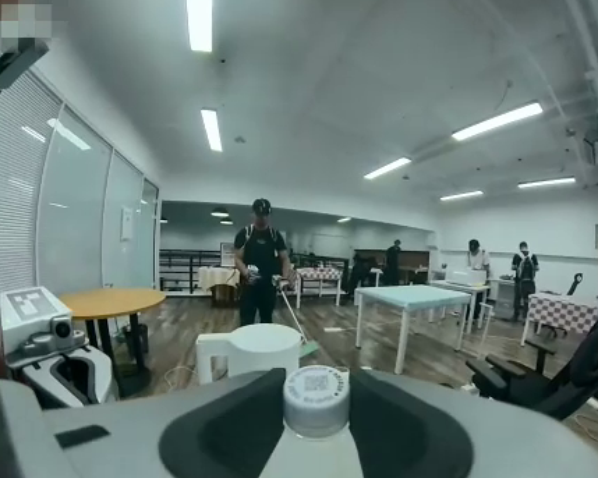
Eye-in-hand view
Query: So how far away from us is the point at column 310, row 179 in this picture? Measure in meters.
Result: Roughly 5.39 metres from the viewpoint.
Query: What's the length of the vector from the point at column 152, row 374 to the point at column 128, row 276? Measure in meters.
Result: About 1.98 metres apart.
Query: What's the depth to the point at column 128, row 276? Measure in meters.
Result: 2.87 metres.
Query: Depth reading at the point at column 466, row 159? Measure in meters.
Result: Depth: 3.93 metres.
